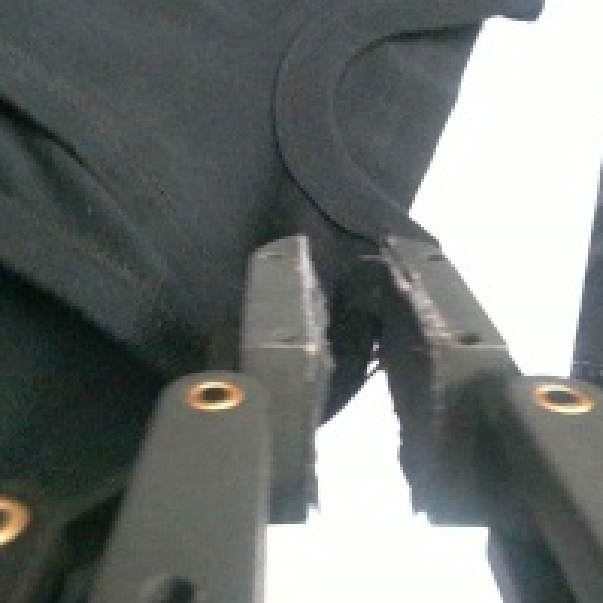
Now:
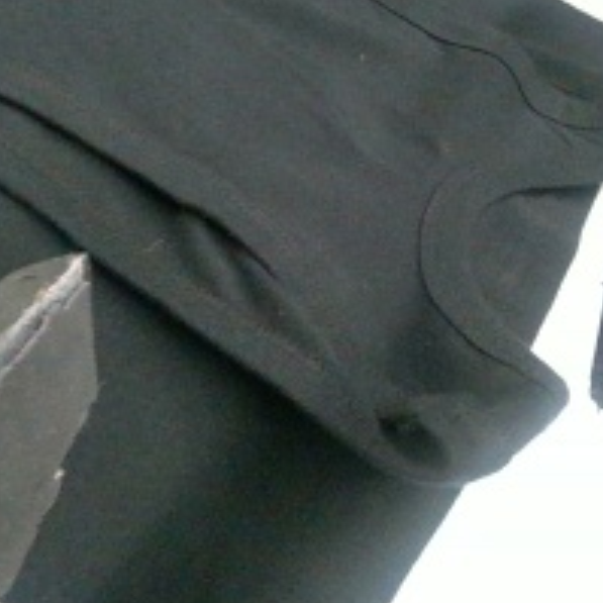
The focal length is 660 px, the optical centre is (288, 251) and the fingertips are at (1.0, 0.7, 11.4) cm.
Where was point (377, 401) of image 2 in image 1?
[217, 310]
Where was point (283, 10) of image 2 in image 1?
out of view
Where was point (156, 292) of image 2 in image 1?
out of view
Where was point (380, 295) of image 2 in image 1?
[227, 173]
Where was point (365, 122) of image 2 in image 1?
out of view
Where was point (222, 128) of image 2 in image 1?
out of view
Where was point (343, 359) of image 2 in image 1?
[175, 258]
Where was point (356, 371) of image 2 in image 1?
[191, 271]
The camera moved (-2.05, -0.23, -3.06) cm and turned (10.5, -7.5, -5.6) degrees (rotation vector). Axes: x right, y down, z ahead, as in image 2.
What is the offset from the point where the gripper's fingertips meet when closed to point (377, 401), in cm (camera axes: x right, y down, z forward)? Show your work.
Match in image 1: (217, 310)
Lens distortion: small
With the camera's turn undone = (217, 310) rotated by (-10.5, 7.5, 5.6) degrees = (291, 431)
Parallax in x = 291 − 377 = -86 px
Pixels from centre = 291 − 288 = 3 px
Depth = (focal length × move right − pixels from centre × move ahead) / parallax = (660 × (-2.05) − 3 × (-3.06)) / (-86) = (-1353 − (-9.18)) / (-86) = -1343.82 / (-86) = 15.6 cm
Right of the camera = (x − centre x) × depth / focal length = (377 − 288) × 15.6 / 660 = 2.1 cm
Down from the camera = (y − centre y) × depth / focal length = (401 − 251) × 15.6 / 660 = 3.5 cm
Offset = (right, down, depth) − fingertips = (2.1, 3.5, 15.6) − (1.0, 0.7, 11.4) = (1.1, 2.8, 4.2) cm
Is that point where the fingertips would close? no
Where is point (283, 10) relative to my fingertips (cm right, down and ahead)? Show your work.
Match in image 1: out of view, so can't triangulate
Estimated depth ≈ 26.4 cm
Right of the camera = (x − centre x) × depth / focal length = (283 − 288) × 26.4 / 660 = -0.2 cm
Down from the camera = (y − centre y) × depth / focal length = (10 − 251) × 26.4 / 660 = -9.6 cm
Offset = (right, down, depth) − fingertips = (-0.2, -9.6, 26.4) − (1.0, 0.7, 11.4) = (-1.2, -10.3, 15.0) cm
Is that point where the fingertips would close? no
